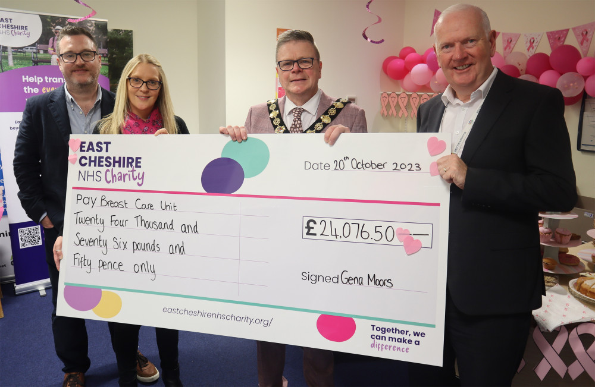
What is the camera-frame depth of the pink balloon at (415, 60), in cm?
442.6
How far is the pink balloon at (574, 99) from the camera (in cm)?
329.7
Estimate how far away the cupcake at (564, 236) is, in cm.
205.5
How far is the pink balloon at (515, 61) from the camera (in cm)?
355.3
